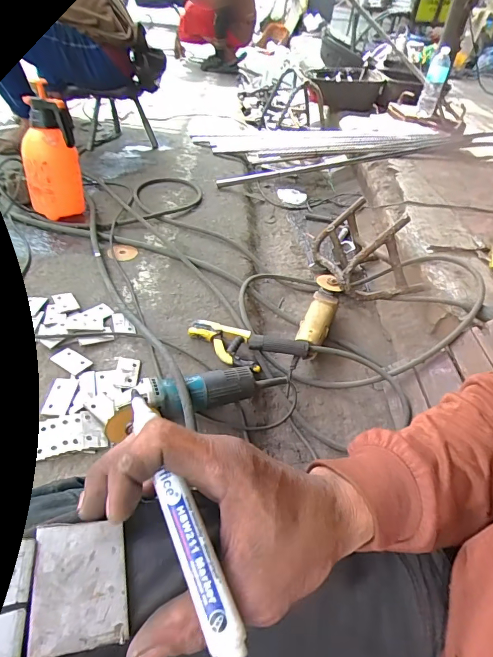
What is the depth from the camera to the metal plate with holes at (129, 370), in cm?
72.1
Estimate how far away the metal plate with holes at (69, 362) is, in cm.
71.8
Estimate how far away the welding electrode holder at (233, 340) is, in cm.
80.1
